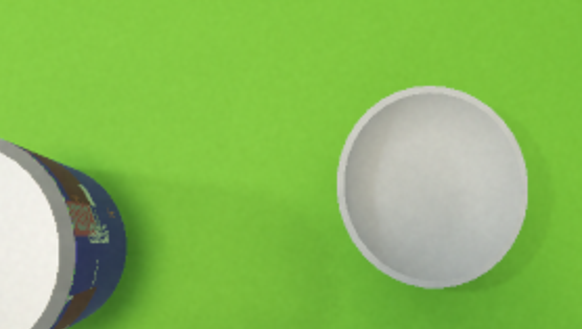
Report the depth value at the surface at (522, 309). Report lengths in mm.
Roughly 314 mm.
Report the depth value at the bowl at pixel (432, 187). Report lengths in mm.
Roughly 312 mm.
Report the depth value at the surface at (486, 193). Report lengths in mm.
Roughly 310 mm.
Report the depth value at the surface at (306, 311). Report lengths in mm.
Roughly 305 mm.
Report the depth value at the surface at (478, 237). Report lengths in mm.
Roughly 305 mm.
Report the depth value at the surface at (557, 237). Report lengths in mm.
Roughly 319 mm.
